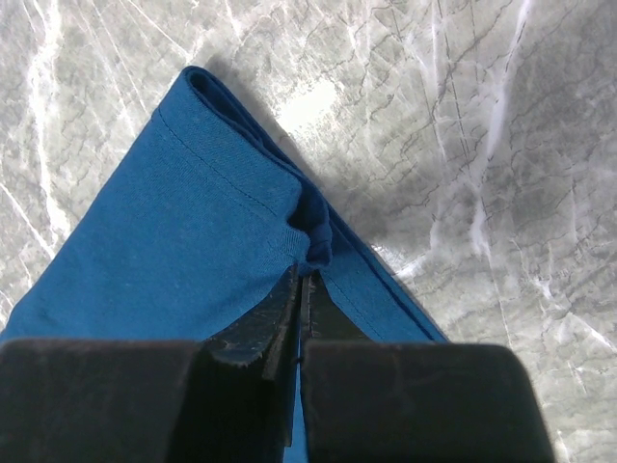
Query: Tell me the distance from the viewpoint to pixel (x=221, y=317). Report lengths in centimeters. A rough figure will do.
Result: Maybe 20 centimeters.
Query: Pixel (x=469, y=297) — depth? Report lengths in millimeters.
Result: 153 millimeters from the camera.
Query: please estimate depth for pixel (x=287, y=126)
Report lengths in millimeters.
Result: 144 millimeters.
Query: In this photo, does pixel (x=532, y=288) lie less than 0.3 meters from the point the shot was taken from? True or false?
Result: True.
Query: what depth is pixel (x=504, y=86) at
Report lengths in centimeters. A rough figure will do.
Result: Maybe 12 centimeters.
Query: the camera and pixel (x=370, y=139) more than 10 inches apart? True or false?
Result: False.
